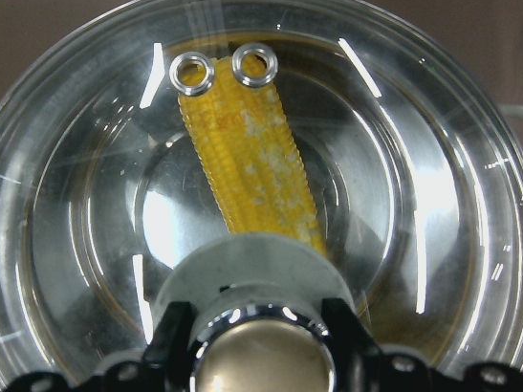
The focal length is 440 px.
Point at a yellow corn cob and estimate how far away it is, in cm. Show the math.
Location: (237, 128)
Opposite edges: (207, 178), (296, 146)
Size in the image = sqrt((296 - 207)**2 + (178 - 146)**2) = 95 px
Physical size ~ 4.9 cm
Distance = focal length * physical size / size in the image = 440 * 4.9 / 95 = 22.7 cm
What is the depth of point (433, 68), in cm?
18.8
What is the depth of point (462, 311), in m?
0.208
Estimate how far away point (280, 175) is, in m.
0.225
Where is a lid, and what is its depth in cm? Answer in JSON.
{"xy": [82, 198], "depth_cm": 25.0}
